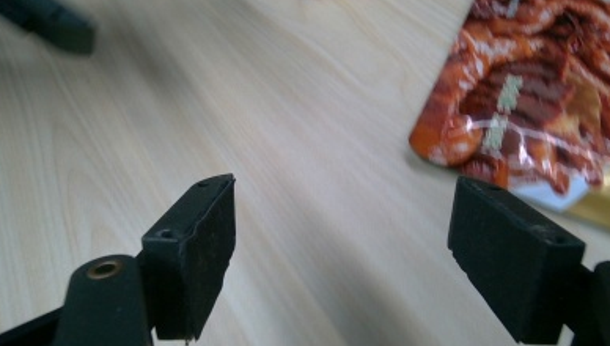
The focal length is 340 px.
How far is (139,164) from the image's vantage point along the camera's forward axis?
7.49 inches

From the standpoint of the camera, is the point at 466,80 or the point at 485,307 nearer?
the point at 485,307

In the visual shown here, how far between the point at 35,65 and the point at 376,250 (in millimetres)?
268

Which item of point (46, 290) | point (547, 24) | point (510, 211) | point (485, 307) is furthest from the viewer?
point (547, 24)

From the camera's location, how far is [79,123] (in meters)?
0.212

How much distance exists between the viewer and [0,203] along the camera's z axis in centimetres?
19.0

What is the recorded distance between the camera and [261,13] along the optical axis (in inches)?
9.42

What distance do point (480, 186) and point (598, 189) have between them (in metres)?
0.098

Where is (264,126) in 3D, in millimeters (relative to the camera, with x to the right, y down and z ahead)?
(-22, -26, 191)

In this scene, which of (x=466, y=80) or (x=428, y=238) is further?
(x=466, y=80)

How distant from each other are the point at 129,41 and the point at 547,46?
0.264 metres

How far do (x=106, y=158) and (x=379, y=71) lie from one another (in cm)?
16.6

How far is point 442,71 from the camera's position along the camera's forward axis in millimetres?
188

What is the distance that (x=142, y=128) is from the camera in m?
0.203

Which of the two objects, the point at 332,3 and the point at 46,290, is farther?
the point at 332,3

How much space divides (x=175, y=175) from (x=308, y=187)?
0.073 m

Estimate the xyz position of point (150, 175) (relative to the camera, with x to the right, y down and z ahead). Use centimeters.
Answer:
(-8.4, 0.1, 18.6)

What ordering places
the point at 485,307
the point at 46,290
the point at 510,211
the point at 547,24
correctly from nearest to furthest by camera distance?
the point at 510,211, the point at 485,307, the point at 46,290, the point at 547,24

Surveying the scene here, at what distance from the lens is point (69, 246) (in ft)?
0.565

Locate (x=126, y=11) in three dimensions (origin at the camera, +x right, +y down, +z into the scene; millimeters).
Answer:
(-137, -124, 262)

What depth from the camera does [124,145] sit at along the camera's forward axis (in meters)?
0.198

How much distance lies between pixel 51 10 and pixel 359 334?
173 millimetres

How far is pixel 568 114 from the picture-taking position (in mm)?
159
